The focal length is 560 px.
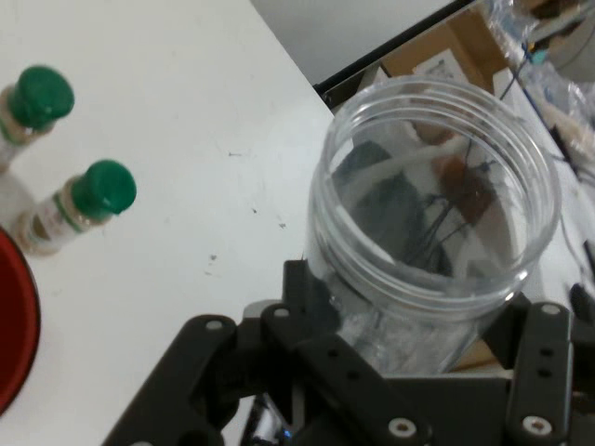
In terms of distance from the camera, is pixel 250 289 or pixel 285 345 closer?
pixel 285 345

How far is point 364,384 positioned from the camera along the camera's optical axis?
0.106m

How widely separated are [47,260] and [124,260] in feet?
0.220

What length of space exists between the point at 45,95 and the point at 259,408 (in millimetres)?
328

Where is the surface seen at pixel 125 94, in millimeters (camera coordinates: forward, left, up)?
(553, 169, 125)

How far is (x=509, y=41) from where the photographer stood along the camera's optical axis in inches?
53.77

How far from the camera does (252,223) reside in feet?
2.085

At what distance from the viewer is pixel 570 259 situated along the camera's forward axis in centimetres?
93.6

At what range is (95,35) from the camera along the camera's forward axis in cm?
54.7

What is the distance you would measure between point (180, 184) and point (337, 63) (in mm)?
753

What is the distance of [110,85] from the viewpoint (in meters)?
0.542

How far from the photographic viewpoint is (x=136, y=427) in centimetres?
10.0

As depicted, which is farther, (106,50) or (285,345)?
(106,50)

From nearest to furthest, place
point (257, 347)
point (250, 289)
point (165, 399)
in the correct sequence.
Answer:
point (165, 399) < point (257, 347) < point (250, 289)

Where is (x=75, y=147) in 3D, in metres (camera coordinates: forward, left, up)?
(0.487, 0.191, 0.064)

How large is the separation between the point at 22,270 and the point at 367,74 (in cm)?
111.3

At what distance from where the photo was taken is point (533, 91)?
4.878 ft
